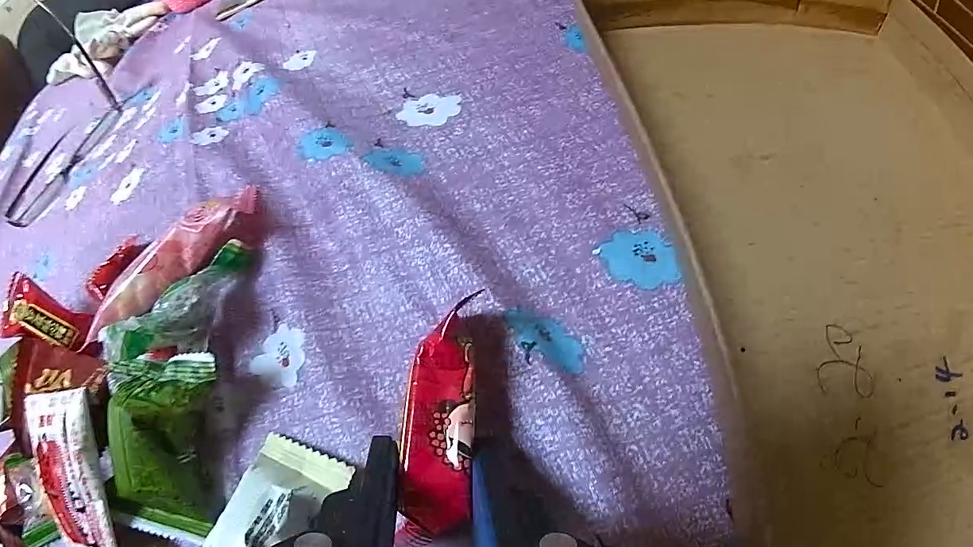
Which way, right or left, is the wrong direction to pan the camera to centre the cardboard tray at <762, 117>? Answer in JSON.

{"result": "left"}

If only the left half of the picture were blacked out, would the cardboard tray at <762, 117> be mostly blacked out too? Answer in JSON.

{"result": "no"}

